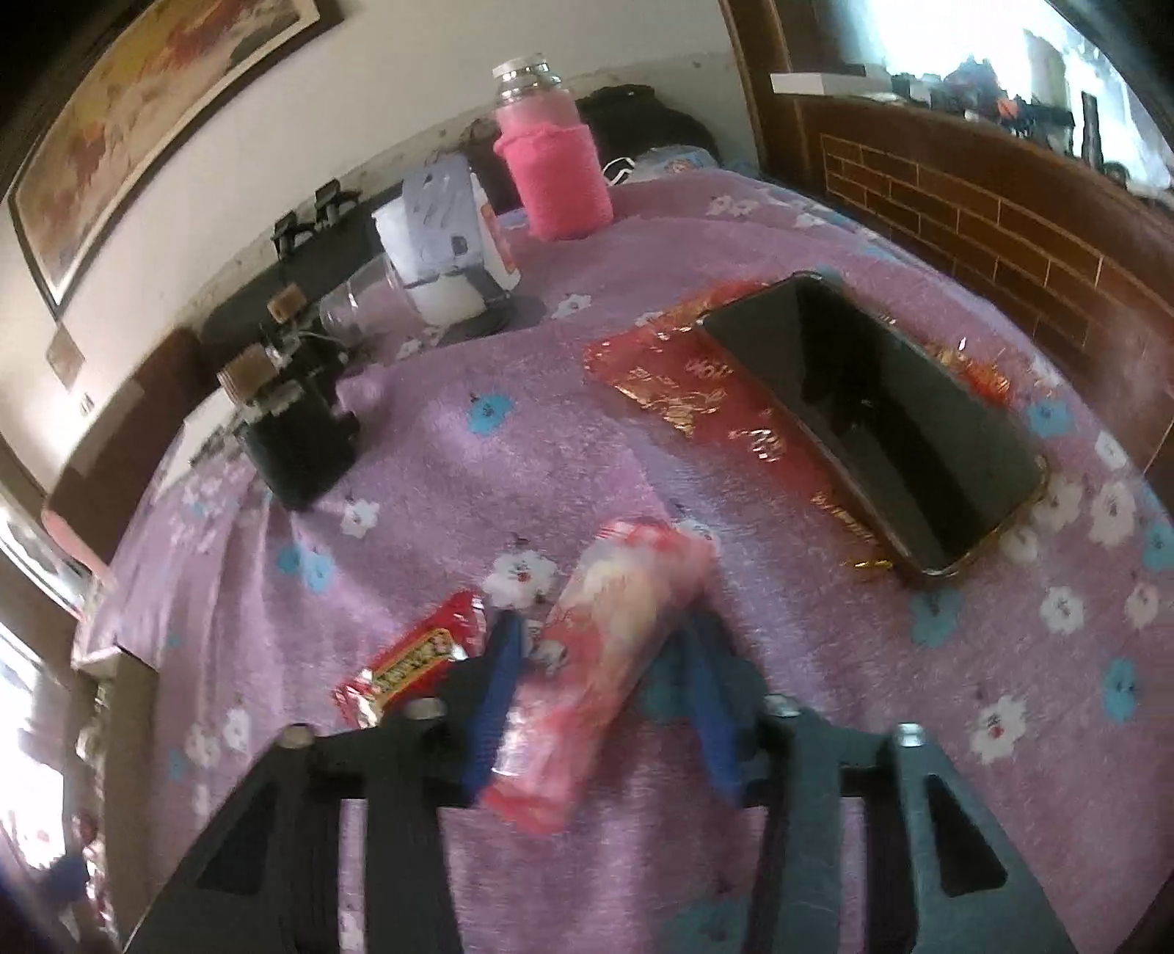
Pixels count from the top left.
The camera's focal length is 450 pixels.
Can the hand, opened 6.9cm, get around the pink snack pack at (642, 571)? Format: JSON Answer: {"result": true}
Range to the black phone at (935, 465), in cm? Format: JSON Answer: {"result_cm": 12.2}
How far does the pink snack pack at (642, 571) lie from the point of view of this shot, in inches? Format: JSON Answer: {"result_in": 4.8}
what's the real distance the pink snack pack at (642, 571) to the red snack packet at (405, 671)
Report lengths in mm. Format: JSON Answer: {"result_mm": 80}
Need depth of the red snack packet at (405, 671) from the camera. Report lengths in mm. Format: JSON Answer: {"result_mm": 125}
